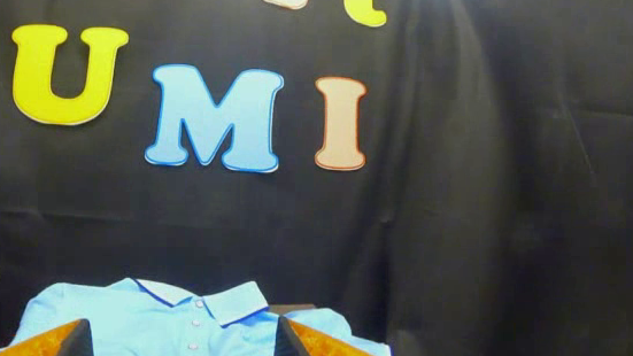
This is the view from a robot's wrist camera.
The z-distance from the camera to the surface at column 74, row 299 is 35.3 cm.
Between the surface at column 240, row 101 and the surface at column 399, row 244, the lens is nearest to the surface at column 240, row 101.
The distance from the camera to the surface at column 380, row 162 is 118.9 cm.
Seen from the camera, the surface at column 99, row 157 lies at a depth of 85.8 cm.
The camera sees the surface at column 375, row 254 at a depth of 121.0 cm.
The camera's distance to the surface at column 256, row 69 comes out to 98.7 cm.
